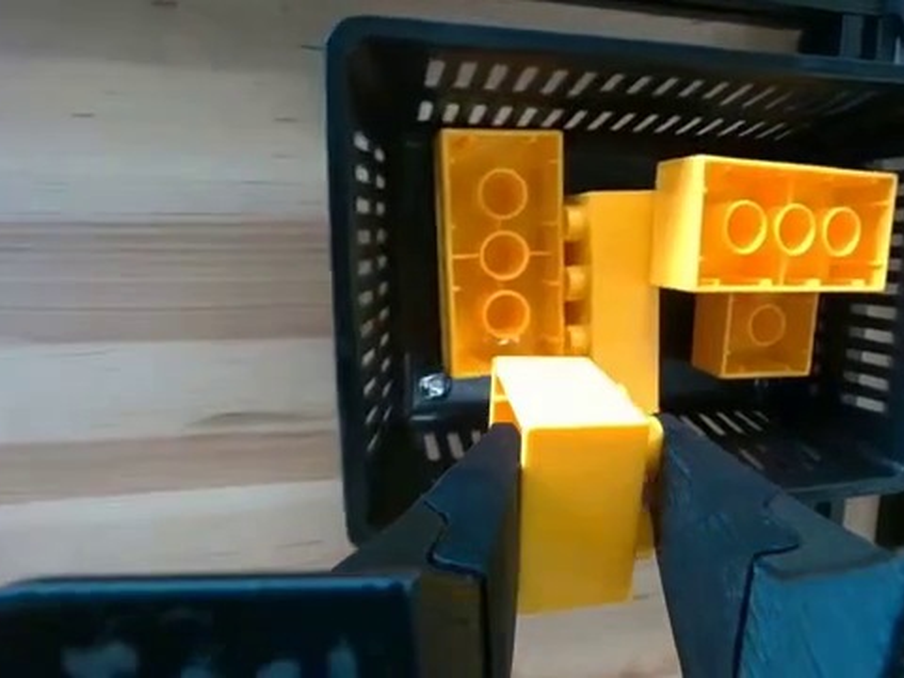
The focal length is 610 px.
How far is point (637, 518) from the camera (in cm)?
9.3
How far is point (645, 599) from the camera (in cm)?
22.3
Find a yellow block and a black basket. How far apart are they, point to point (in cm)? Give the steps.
Yellow block: at (752, 332), depth ≈ 18.6 cm
Black basket: at (652, 102), depth ≈ 15.7 cm
Offset in the image plane ≈ 6.9 cm
Depth offset = 18.6 - 15.7 = 2.9 cm
Distance = sqrt(offset in the image plane^2 + depth offset^2) = sqrt(6.9^2 + 2.9^2) = 7.5 cm
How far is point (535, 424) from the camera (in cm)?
8.8
